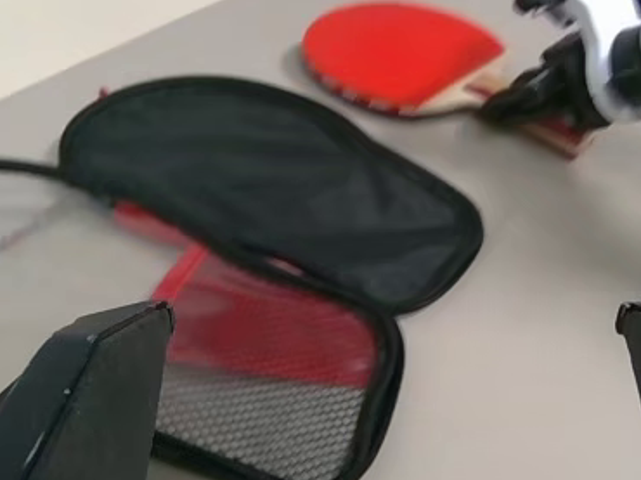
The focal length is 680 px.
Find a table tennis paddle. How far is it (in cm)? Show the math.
Position in the image: (437, 51)
Opposite edges: (305, 58), (501, 58)
Apparent span = 501 - 305 = 196 px
Physical span ≈ 17.4 cm
Distance = focal length × physical span / apparent span = 680 × 17.4 / 196 = 60.4 cm
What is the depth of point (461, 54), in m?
0.606
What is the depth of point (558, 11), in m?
0.449
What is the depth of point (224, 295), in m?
0.362
